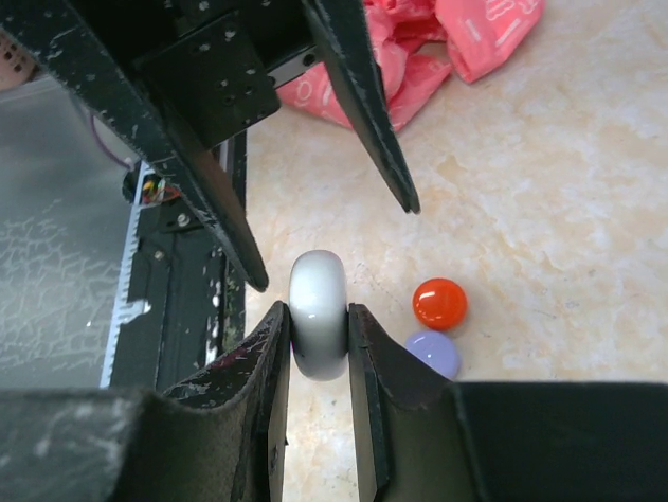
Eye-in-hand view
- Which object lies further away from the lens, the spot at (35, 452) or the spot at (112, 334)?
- The spot at (112, 334).
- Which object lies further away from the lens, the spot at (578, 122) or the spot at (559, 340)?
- The spot at (578, 122).
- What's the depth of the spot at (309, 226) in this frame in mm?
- 469 mm.
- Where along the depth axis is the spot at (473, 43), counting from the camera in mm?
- 488 mm.
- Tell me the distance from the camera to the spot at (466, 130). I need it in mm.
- 485 mm.
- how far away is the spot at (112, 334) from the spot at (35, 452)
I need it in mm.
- 480 mm.
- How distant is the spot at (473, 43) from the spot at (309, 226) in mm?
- 291 mm.
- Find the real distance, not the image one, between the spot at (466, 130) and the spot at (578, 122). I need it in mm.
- 121 mm.
